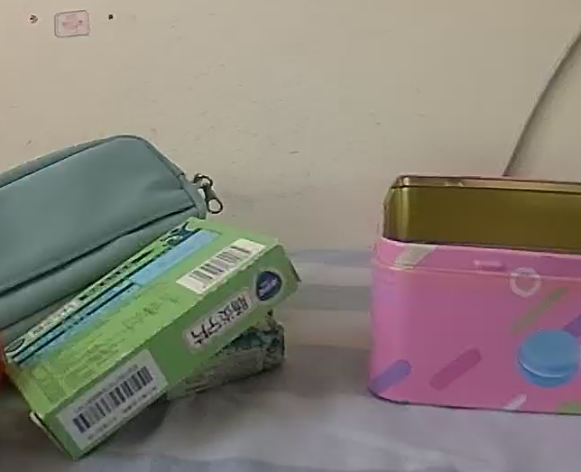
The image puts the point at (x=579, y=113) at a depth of 55.3 cm.
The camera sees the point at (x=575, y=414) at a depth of 27.3 cm.
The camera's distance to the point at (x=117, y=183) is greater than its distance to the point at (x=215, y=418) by 8.3 cm.
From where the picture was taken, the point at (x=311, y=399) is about 29.5 cm away.
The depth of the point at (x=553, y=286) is 26.5 cm.
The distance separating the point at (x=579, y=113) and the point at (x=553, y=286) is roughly 34.9 cm.
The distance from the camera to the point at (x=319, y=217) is 59.0 cm.
